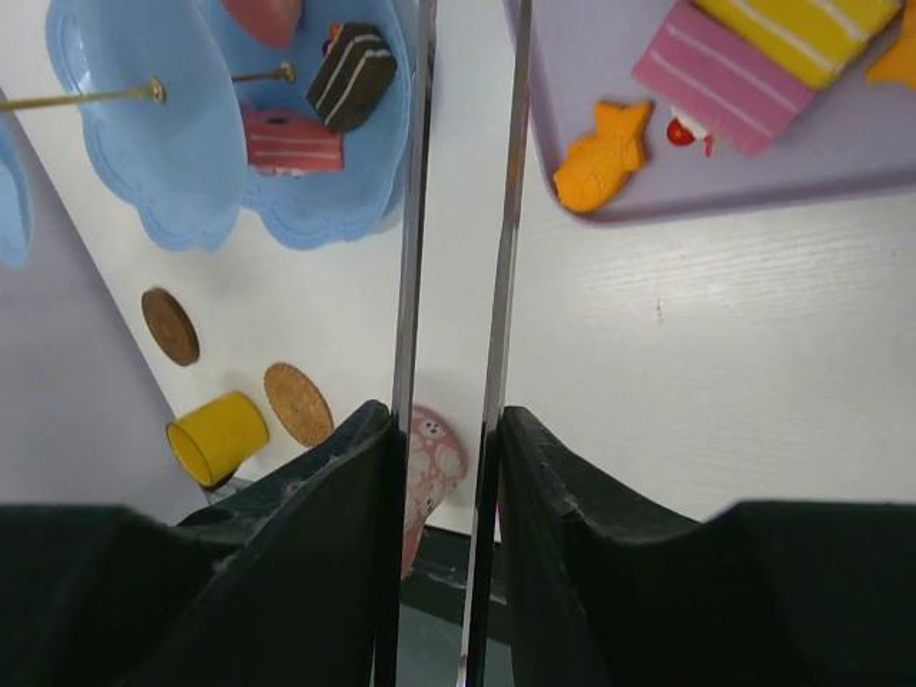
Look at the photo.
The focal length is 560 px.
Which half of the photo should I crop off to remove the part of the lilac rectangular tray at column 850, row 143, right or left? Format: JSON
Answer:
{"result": "right"}
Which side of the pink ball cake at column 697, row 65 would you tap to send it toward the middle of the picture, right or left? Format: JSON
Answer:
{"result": "right"}
